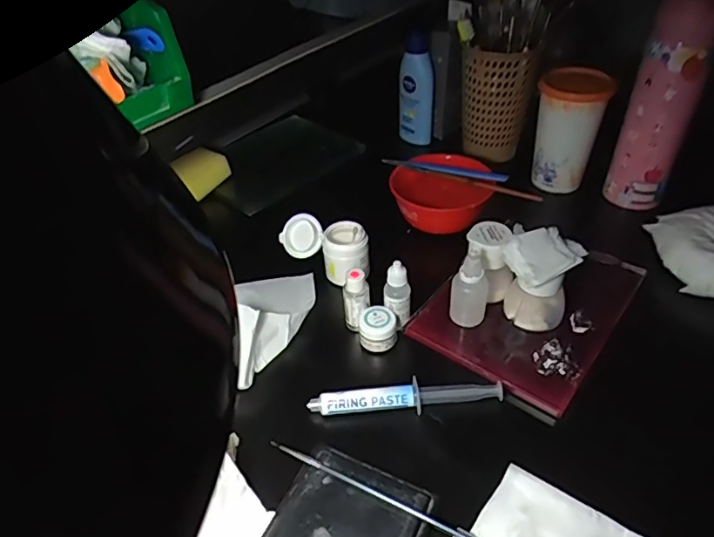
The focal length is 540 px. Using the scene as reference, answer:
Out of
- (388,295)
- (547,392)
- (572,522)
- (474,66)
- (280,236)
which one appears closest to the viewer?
(572,522)

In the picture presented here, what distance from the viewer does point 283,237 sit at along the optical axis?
0.543 m

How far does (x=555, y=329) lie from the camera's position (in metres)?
0.464

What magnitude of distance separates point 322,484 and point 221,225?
34.5cm

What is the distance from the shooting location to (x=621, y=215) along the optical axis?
60.0 cm

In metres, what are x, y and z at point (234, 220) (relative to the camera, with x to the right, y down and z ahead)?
(-0.141, -0.055, 0.624)

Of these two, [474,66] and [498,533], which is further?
[474,66]

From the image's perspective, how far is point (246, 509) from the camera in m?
0.361

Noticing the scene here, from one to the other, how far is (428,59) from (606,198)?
271 millimetres

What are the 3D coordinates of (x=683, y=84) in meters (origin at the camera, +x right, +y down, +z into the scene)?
(0.310, -0.174, 0.513)

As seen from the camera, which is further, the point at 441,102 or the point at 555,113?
the point at 441,102

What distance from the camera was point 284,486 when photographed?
38.1cm

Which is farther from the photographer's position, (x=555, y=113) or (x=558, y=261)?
(x=555, y=113)

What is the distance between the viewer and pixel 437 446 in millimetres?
406

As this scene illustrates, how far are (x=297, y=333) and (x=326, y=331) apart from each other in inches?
1.51

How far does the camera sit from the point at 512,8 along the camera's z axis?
0.638 m

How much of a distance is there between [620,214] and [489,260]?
230 mm

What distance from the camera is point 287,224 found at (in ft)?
1.770

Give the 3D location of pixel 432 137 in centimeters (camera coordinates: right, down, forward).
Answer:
(10.3, -18.0, 74.2)

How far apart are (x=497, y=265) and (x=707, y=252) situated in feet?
0.645

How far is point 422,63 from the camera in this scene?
671 millimetres

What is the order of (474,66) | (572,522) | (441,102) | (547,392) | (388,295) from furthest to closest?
(441,102)
(474,66)
(388,295)
(547,392)
(572,522)

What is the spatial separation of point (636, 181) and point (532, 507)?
0.381 metres
